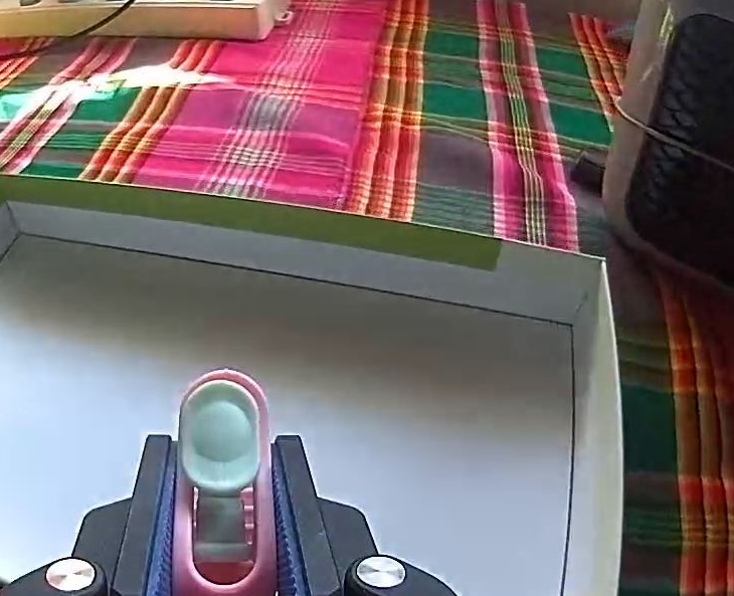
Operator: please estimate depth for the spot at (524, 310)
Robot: 0.226 meters
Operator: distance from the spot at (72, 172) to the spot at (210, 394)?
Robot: 0.216 meters
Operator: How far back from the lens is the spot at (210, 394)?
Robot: 0.113 meters
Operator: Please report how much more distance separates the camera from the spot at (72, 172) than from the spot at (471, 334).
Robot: 0.054 meters
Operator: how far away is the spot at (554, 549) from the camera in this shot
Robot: 0.172 meters
